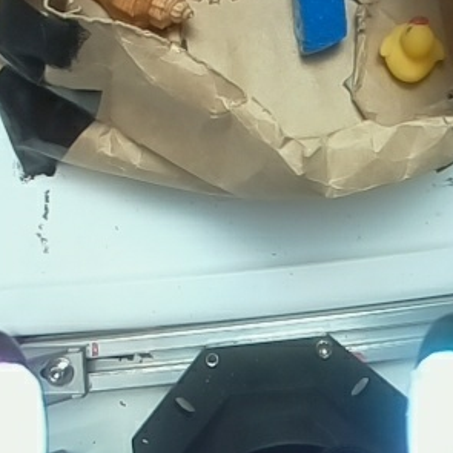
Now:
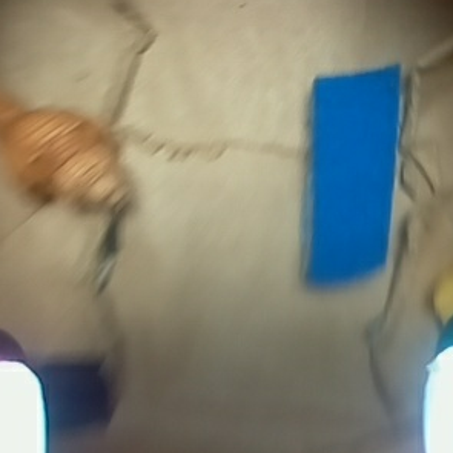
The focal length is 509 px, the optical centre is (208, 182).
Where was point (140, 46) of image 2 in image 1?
out of view
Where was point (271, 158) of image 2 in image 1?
out of view
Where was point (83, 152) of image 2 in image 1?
out of view
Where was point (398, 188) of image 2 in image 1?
out of view
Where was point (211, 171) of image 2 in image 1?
[235, 5]
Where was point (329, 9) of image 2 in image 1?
out of view
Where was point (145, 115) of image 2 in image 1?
out of view
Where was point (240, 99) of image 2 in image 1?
out of view
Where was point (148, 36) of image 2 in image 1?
out of view
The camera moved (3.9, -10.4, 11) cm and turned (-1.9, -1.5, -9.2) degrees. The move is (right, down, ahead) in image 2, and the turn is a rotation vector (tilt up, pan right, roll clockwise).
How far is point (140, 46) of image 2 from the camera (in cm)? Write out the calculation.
Same point in image 1: out of view, so can't triangulate
Depth by eye ≈ 18.3 cm
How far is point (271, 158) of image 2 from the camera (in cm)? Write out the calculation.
Same point in image 1: out of view, so can't triangulate
Depth by eye ≈ 17.9 cm
